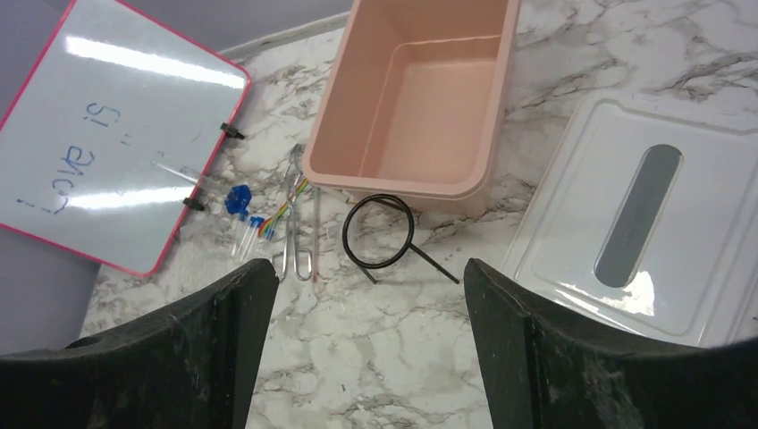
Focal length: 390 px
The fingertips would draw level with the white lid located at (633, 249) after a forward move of 5.9 in.
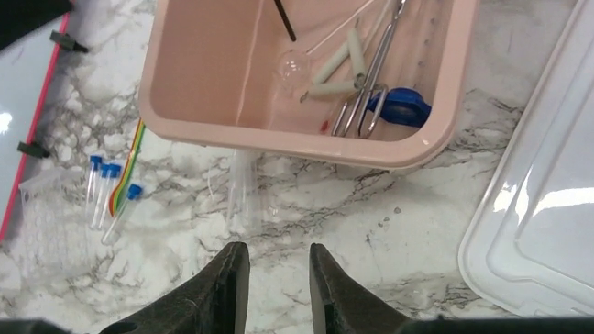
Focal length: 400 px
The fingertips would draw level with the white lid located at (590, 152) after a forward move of 4.8 in.
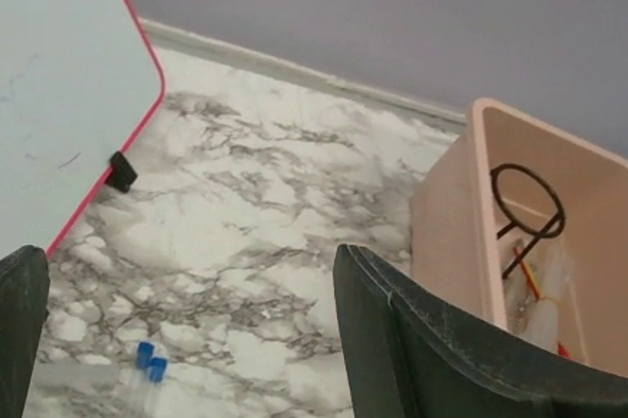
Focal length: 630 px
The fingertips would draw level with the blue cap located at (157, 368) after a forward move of 4.8 in.
